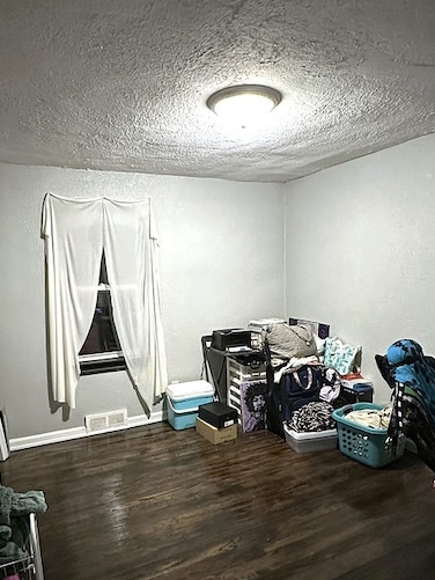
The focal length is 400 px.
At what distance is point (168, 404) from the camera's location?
3.85 metres

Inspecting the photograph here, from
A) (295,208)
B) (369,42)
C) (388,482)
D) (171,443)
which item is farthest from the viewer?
(295,208)

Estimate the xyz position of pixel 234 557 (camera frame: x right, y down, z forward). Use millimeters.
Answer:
(85, 1411, 2028)

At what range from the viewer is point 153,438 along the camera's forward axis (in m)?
3.54

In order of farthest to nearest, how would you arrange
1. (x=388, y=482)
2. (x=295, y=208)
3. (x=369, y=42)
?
1. (x=295, y=208)
2. (x=388, y=482)
3. (x=369, y=42)

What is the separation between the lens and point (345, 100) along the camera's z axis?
7.71ft

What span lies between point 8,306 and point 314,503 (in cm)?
278

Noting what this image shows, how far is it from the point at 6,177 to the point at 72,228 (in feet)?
2.05

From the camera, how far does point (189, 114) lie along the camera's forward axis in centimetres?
238

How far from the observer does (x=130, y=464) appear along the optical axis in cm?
305

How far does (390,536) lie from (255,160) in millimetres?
2834

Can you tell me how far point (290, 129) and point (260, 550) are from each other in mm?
2524

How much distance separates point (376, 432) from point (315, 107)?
7.06 feet

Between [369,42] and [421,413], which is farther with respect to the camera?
[421,413]

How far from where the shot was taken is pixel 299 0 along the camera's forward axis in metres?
1.46

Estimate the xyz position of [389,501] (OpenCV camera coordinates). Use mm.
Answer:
(1076, 1343, 2512)

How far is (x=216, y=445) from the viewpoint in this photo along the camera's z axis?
11.0 ft

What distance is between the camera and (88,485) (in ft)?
9.05

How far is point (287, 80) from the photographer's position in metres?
2.04

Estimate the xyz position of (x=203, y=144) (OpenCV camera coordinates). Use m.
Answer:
(-0.11, -1.01, 2.93)

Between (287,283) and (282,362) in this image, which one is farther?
(287,283)

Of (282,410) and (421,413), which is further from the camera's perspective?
(282,410)

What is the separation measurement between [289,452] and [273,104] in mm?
2504
